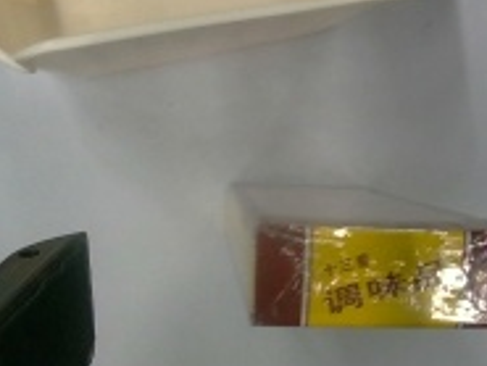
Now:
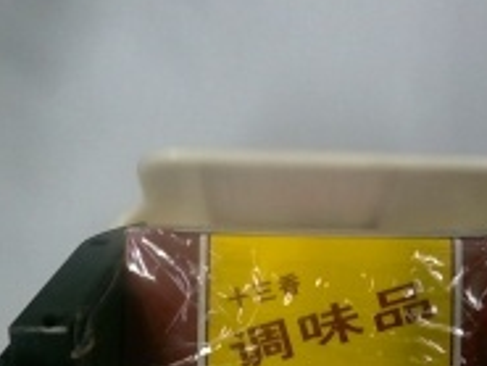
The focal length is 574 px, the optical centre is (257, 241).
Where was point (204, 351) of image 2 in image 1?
moved
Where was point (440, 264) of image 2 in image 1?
moved
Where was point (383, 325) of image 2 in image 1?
moved
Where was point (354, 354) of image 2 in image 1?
moved
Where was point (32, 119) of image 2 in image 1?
out of view
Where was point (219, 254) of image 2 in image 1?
moved
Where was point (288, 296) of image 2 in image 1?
moved
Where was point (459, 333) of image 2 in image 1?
moved
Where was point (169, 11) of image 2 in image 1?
out of view
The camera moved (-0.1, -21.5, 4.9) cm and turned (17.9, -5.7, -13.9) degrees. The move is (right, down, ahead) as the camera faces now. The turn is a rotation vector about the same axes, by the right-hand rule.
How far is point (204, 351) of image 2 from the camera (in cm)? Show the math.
Match in image 1: it moved, so can't triangulate
Depth ≈ 7.1 cm
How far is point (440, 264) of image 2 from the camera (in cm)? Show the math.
Match in image 1: it moved, so can't triangulate
Depth ≈ 7.0 cm
